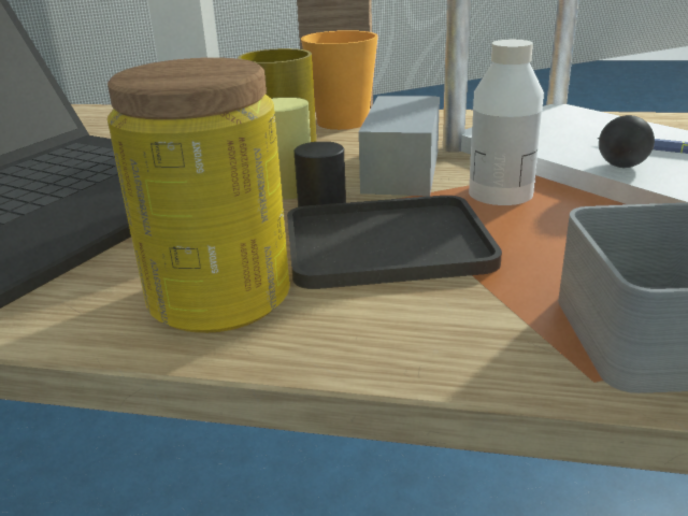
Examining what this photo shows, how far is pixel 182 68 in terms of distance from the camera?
0.364 m

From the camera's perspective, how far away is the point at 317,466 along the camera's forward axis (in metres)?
1.338

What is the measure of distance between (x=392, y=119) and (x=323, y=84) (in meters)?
0.171

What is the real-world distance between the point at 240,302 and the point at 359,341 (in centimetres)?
7.1

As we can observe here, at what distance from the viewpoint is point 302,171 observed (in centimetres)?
51.6

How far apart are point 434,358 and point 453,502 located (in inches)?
38.88

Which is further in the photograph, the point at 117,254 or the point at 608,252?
the point at 117,254

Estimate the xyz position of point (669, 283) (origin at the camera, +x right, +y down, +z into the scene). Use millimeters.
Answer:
(200, 15, 405)

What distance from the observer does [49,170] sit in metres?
0.612

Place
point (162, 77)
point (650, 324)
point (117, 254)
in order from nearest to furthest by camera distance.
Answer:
point (650, 324), point (162, 77), point (117, 254)

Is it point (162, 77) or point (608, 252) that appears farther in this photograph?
point (608, 252)

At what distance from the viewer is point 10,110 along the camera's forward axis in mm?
654

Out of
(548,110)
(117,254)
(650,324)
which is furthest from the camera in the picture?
(548,110)

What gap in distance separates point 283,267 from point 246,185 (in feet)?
0.218

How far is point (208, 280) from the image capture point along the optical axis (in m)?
0.363

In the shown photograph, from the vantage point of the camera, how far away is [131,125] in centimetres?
33.1

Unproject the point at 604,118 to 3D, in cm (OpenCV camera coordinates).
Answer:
(26.7, -14.3, 67.7)

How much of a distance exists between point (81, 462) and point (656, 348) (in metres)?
1.321

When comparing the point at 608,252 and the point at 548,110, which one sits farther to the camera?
the point at 548,110

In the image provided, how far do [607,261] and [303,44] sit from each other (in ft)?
1.567

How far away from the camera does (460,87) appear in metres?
0.624

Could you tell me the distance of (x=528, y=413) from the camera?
0.317 metres

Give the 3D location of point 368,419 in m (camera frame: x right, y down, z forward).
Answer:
(0.012, 0.082, 0.337)
